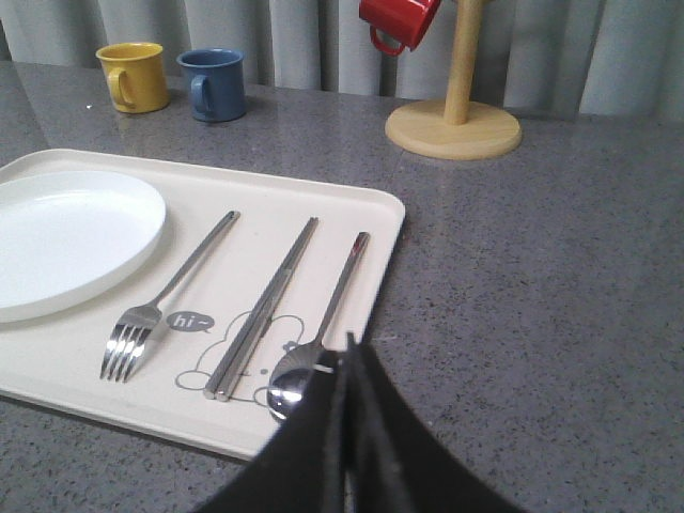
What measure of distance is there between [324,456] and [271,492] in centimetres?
1.0

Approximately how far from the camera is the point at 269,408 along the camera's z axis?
0.283 metres

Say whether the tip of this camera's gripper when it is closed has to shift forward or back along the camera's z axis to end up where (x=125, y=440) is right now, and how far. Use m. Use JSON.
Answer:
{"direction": "forward", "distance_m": 0.154}

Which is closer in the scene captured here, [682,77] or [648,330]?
[648,330]

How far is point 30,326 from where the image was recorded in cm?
33.7

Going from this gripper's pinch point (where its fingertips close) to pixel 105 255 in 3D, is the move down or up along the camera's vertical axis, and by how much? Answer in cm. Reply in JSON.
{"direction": "up", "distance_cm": 2.3}

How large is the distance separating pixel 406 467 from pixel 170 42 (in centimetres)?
79.1

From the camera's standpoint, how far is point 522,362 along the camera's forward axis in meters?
0.312

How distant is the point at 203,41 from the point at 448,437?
0.635 meters

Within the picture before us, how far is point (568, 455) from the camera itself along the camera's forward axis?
10.34 inches

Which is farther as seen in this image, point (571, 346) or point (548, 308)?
point (548, 308)

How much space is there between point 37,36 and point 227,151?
0.462 meters

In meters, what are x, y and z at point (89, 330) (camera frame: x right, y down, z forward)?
(-0.157, 0.055, 0.334)

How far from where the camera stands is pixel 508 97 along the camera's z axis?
661 millimetres

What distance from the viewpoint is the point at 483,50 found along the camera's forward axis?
654 millimetres

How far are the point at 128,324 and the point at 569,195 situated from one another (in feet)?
1.243

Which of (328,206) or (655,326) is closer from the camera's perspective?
(655,326)

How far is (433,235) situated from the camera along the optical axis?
1.384ft

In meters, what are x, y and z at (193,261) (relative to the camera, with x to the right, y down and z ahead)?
(-0.105, 0.012, 0.383)

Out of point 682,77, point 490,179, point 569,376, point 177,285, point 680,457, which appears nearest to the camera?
point 680,457

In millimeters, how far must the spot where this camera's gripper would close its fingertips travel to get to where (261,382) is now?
195

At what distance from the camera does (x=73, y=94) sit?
0.691m

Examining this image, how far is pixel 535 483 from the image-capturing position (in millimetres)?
250

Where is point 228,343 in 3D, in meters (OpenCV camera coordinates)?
(-0.068, 0.061, 0.325)

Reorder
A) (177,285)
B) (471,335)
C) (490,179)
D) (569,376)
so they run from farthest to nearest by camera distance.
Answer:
(490,179)
(177,285)
(471,335)
(569,376)

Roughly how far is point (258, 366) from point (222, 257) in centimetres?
11.5

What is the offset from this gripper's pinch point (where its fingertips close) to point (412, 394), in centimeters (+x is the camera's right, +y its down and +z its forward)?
(3.8, 5.2, 17.6)
